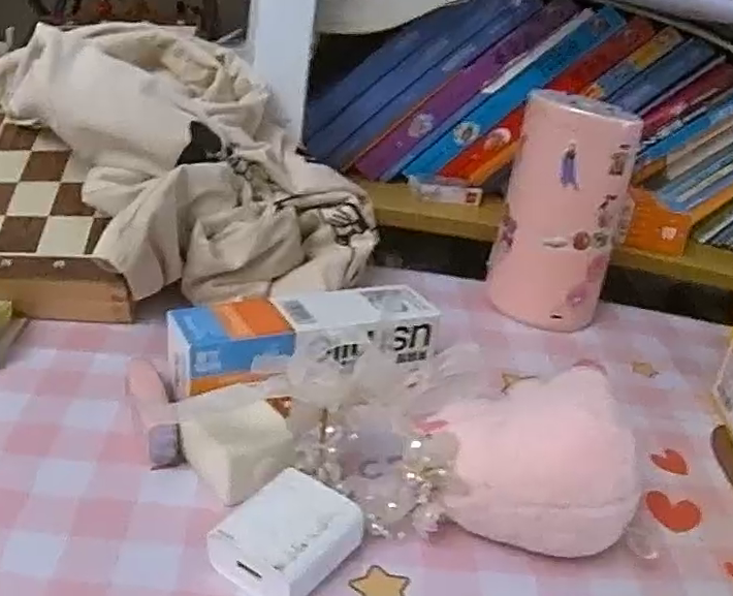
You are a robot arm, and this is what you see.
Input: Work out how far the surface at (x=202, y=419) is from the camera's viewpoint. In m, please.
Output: 0.35 metres
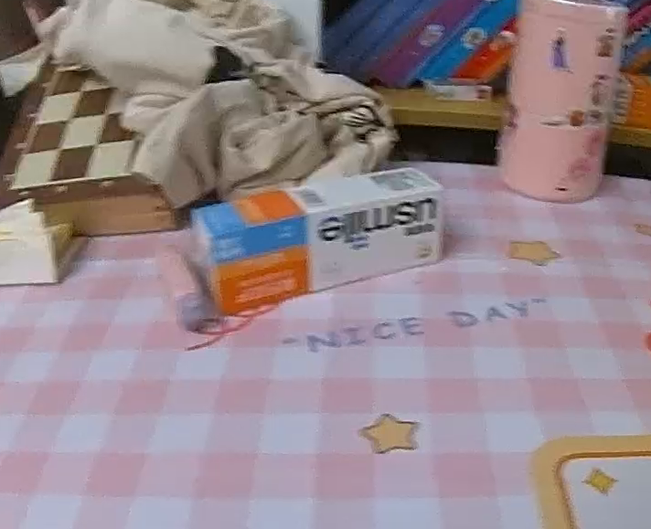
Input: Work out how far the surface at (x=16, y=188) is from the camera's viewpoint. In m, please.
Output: 0.47 metres
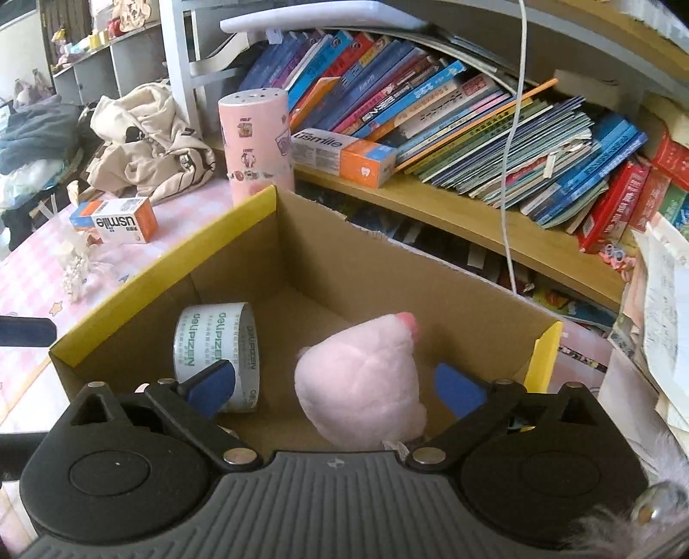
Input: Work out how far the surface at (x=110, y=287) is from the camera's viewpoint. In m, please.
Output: 0.33 metres
